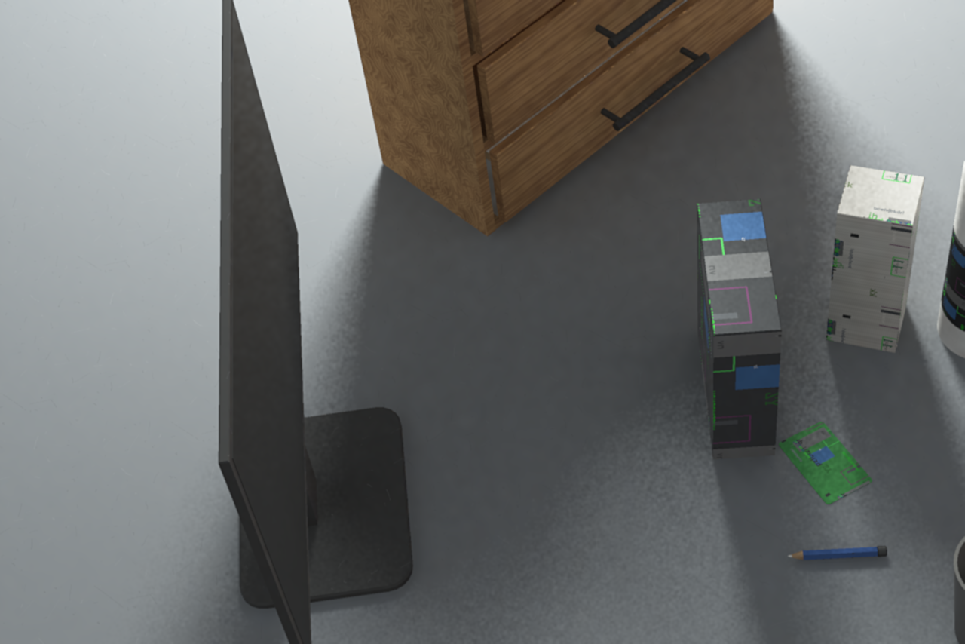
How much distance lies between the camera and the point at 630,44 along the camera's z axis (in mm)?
1890

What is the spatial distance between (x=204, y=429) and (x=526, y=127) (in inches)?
18.81

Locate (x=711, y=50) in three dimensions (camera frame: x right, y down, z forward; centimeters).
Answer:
(27.6, -32.7, 200.5)

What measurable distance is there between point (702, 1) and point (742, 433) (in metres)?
0.57

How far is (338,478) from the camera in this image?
1686mm

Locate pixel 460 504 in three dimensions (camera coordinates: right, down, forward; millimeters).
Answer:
(-22, 182, 1663)

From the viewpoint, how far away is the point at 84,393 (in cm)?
180.5

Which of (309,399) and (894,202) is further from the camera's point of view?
(309,399)

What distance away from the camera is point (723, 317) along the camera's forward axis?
152.4 centimetres

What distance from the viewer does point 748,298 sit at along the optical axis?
5.039 ft

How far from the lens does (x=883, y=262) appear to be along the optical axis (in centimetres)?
162.7

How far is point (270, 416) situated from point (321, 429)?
35.2 cm

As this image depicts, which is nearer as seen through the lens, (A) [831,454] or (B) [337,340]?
(A) [831,454]

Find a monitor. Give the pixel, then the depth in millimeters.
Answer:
[272, 399], 1403 millimeters

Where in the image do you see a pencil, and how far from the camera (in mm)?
(840,553), 1572 mm

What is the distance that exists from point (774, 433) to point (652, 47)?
0.51 metres

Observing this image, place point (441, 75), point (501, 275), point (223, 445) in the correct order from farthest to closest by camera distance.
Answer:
point (501, 275) > point (441, 75) > point (223, 445)

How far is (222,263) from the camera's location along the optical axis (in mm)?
1287

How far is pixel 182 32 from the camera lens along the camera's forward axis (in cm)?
217.8
